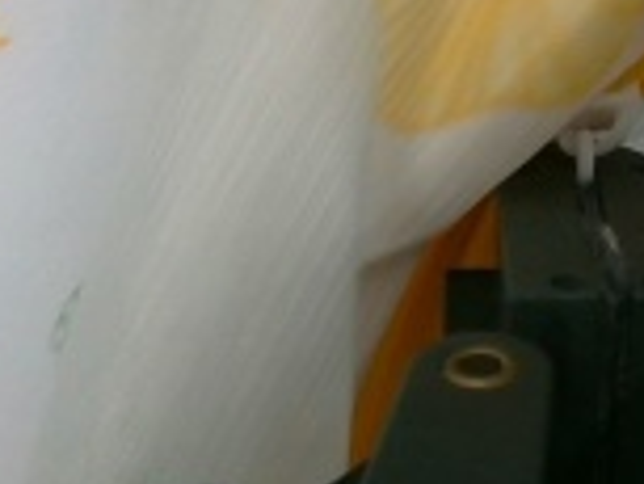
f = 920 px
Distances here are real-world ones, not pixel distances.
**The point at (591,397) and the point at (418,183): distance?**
about 32 millimeters

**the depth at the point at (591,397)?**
about 76 millimeters

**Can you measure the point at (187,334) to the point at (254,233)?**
about 13 millimeters

